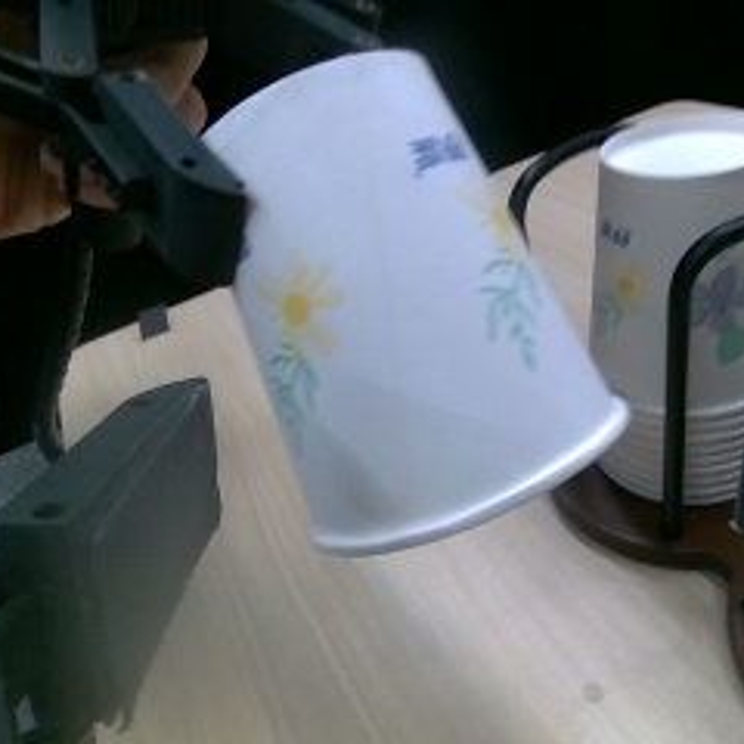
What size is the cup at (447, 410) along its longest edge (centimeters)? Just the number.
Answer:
8.7
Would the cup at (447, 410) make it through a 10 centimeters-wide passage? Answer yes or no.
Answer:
yes
